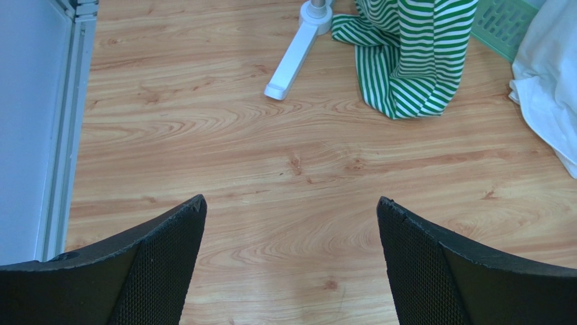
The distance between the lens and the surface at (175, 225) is 10.9 cm.
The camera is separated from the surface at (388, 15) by 36.5 cm.
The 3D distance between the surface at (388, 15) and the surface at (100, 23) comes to 49.9 cm.
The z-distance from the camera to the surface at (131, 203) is 41.0 cm.
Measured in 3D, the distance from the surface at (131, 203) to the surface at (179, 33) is 30.8 cm.
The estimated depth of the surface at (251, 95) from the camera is 47.4 cm.
